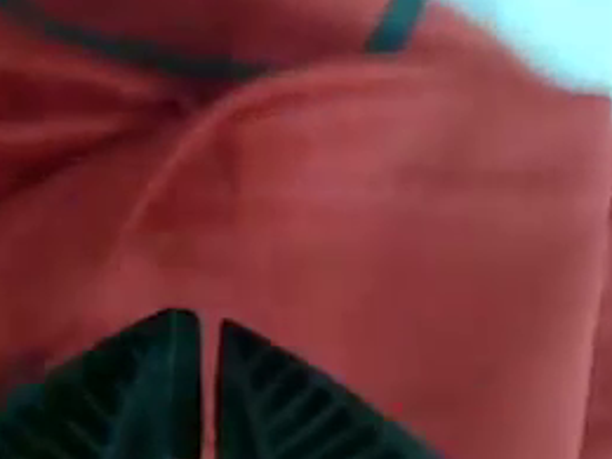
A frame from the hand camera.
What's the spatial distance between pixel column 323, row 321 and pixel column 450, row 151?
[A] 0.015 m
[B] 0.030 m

[B]

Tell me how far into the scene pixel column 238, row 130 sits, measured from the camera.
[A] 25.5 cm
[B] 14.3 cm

[B]

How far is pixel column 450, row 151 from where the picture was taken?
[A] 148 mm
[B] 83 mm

[A]

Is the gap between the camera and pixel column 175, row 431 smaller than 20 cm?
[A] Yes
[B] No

[A]

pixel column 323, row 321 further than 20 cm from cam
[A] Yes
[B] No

[B]

